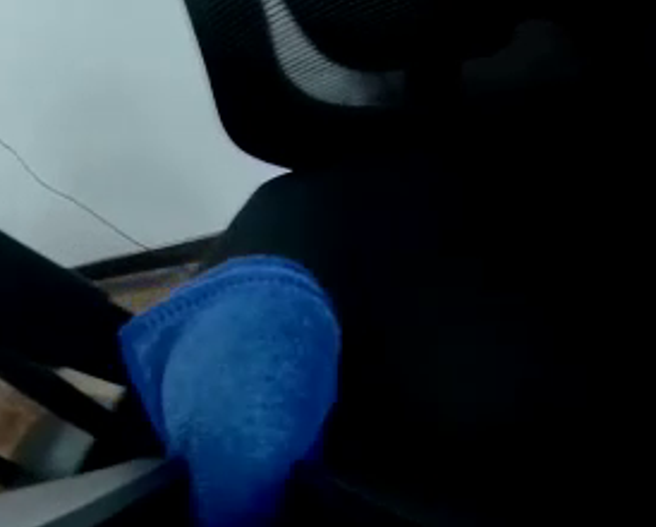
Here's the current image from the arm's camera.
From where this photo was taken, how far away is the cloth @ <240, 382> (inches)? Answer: around 3.7 inches
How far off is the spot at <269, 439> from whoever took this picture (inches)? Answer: around 3.5 inches
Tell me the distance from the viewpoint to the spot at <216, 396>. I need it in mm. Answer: around 92 millimeters
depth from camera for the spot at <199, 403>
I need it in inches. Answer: around 3.6 inches
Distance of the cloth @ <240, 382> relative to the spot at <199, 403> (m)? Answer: around 0.013 meters
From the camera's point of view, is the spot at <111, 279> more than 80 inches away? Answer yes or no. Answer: no
